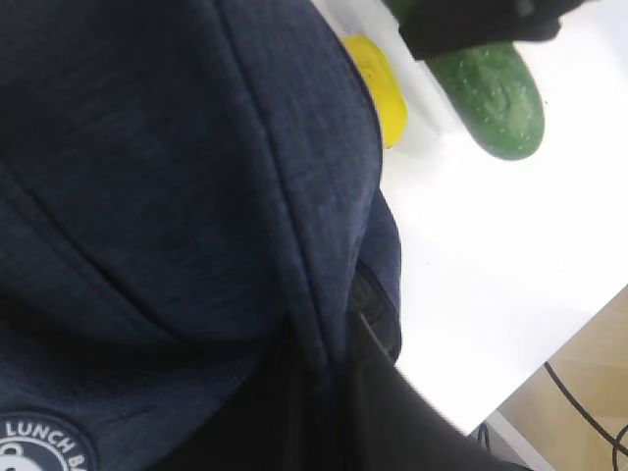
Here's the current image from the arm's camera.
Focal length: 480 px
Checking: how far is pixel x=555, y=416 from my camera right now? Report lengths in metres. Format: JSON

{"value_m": 1.300}

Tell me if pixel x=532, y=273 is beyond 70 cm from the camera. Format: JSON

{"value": false}

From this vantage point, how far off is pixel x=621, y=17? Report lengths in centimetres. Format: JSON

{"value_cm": 37.2}

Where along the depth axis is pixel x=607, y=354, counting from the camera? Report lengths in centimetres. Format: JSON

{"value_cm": 132.3}

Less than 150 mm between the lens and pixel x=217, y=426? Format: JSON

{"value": true}

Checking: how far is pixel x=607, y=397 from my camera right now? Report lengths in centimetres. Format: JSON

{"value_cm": 132.7}

